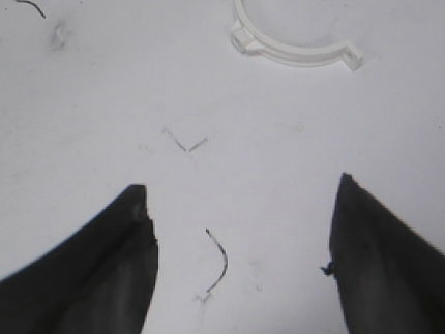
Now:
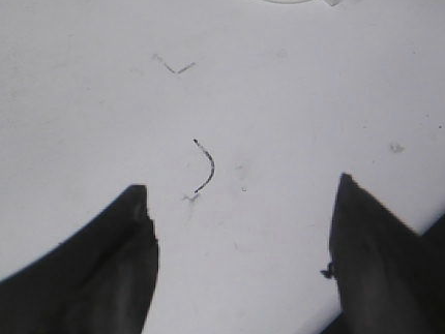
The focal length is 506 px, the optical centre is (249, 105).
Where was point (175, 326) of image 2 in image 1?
out of view
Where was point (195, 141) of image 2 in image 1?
[207, 231]
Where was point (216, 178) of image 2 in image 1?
[229, 275]
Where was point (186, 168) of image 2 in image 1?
[198, 265]
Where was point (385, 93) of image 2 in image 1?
[408, 177]
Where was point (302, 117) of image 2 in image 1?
[320, 205]
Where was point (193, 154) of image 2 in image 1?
[204, 247]
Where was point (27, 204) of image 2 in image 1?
hidden
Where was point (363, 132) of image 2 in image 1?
hidden
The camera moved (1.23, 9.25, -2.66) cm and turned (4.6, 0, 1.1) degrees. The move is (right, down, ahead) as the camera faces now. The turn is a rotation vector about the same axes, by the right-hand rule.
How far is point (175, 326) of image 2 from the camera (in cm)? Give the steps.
Same point in image 1: out of view, so can't triangulate
Estimated depth ≈ 30.8 cm
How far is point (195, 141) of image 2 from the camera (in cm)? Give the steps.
Same point in image 1: (207, 231)
Lens distortion: small
Without the rotation = (207, 231) rotated by (-4.6, 0, -1.1) degrees = (209, 276)
Shift in y = 276 - 141 = 135 px
Pixels from centre = 276 - 105 = 171 px
Depth = (focal length · move down - pixels from centre · move ahead) / shift = (506 · 9.25 - 171 · (-2.66)) / 135 = (4680.5 - (-454.86)) / 135 = 5135.36 / 135 = 38.0 cm
